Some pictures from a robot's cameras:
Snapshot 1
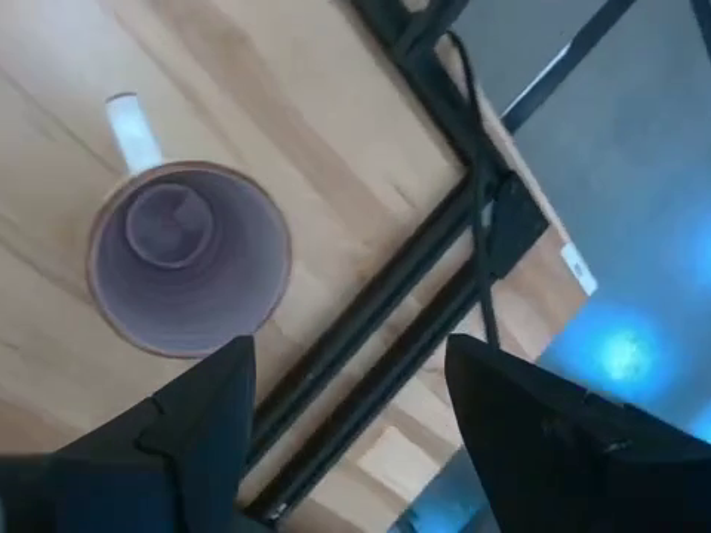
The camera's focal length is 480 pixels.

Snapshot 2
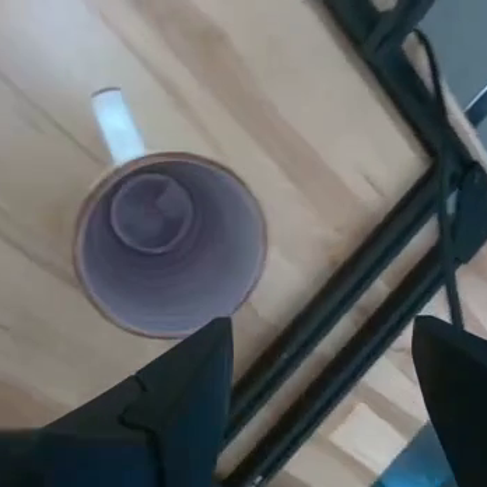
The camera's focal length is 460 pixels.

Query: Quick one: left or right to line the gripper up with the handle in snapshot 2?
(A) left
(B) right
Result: A
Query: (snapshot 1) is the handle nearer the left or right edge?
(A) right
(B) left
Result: B
